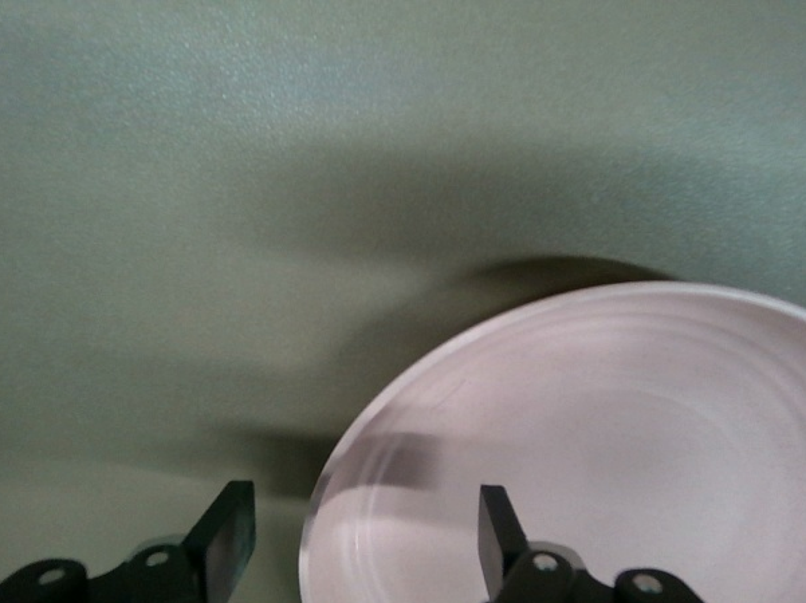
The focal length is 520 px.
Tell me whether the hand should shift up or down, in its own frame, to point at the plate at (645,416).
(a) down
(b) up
b
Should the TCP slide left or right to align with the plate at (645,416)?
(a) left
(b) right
b
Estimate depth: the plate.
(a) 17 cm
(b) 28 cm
a
